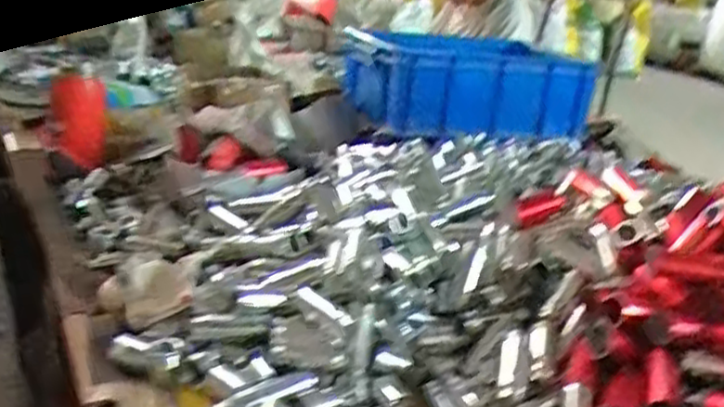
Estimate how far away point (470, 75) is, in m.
1.134
